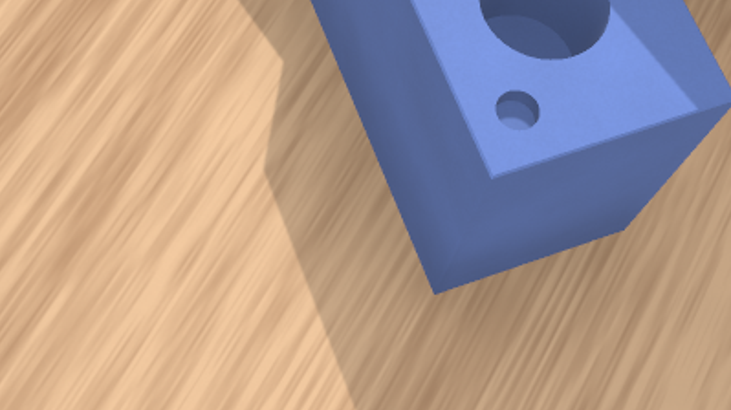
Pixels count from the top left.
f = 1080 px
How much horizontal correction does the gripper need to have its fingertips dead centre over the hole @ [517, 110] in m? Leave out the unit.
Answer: 0.105
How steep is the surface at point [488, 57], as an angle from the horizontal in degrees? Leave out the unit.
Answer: 0
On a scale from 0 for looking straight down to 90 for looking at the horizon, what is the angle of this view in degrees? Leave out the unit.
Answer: 24
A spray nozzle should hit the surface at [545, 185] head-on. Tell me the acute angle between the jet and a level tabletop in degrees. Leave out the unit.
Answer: 0
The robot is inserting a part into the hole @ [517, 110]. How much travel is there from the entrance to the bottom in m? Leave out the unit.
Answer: 0.004
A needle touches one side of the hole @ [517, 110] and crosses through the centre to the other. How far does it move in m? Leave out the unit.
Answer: 0.009
